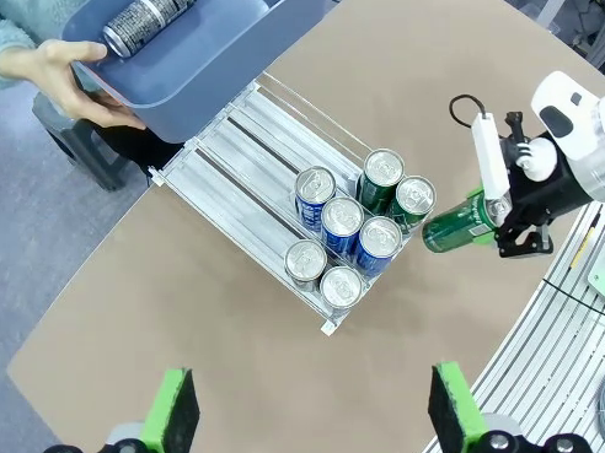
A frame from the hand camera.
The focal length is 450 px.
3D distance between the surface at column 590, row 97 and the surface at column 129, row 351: 684 mm.
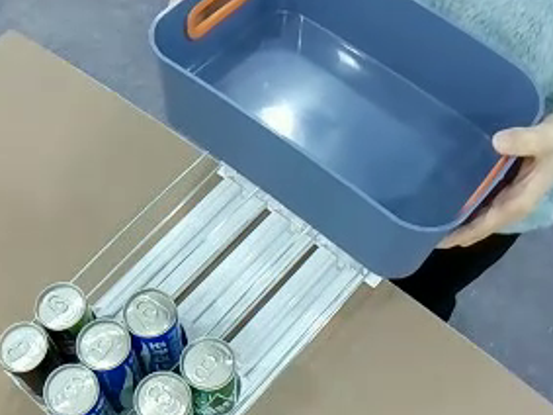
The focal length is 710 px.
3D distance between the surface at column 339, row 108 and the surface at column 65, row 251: 385 mm.
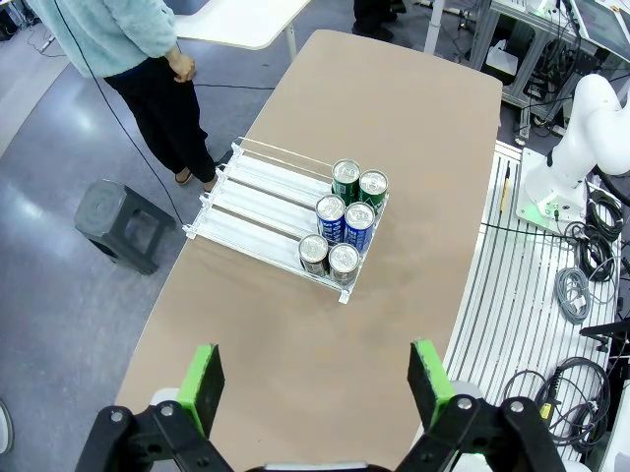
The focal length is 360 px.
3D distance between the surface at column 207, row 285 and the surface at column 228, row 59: 2051 mm.
